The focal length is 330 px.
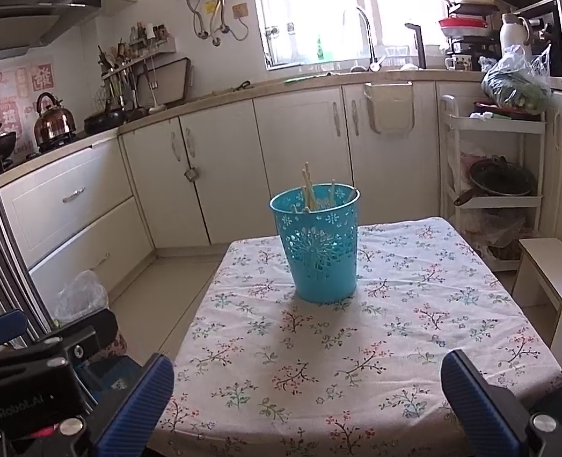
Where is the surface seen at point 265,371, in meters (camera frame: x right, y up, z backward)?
(-0.022, -0.179, -0.390)

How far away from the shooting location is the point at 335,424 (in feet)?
0.965

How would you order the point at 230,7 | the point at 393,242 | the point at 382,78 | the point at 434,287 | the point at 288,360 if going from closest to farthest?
the point at 288,360 → the point at 434,287 → the point at 393,242 → the point at 382,78 → the point at 230,7

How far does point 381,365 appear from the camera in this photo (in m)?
0.358

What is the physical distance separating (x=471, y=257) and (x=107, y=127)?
5.738 ft

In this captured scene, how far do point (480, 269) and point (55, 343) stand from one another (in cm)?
57.8

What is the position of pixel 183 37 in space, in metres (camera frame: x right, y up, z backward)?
(-0.617, 1.183, -1.730)

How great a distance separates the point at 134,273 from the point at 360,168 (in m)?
1.227

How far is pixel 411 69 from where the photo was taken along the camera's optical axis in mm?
1142

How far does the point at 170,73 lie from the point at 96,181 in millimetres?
850

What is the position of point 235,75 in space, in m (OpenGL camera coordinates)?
(-0.280, 0.906, -1.793)

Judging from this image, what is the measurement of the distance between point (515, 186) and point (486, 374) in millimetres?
994

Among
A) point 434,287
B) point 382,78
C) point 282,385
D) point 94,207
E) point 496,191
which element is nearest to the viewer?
point 282,385

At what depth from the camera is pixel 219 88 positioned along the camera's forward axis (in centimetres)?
183.5

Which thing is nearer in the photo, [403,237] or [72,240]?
[403,237]

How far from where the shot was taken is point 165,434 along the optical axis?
1.027ft

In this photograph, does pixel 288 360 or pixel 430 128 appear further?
pixel 430 128

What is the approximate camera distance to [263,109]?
132.3cm

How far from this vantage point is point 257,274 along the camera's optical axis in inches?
24.41

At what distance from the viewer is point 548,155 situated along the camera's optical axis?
2.790ft

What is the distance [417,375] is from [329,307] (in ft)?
0.622

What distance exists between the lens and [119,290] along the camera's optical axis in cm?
147.8

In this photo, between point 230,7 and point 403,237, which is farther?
point 230,7
